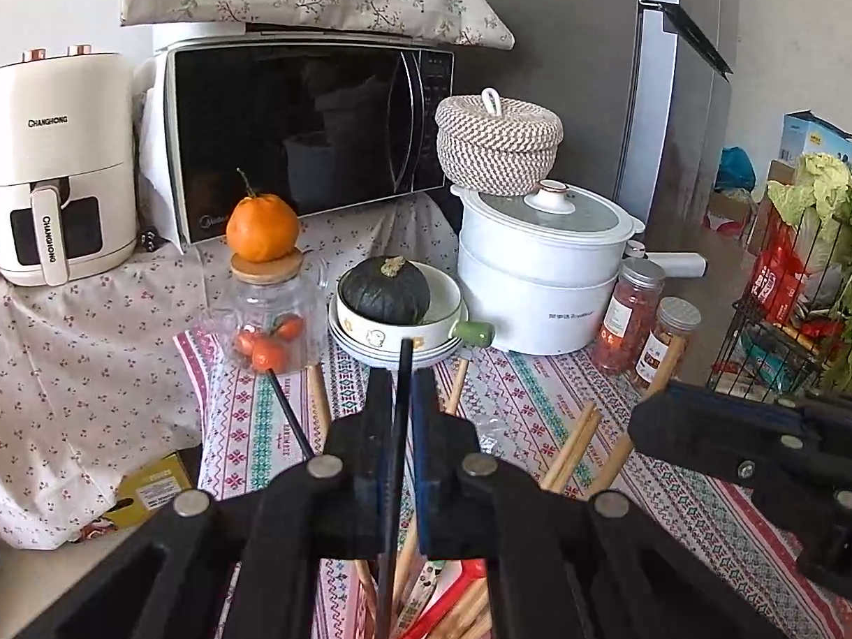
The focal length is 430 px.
deeper object, the dark squash at pixel (383, 289) vs the red utensil at pixel (472, 566): The dark squash
lens-to-black chopstick at pixel (285, 406) distance: 16.2 inches
measured distance the black chopstick at pixel (285, 406) to the red utensil at pixel (472, 566): 11.2 inches
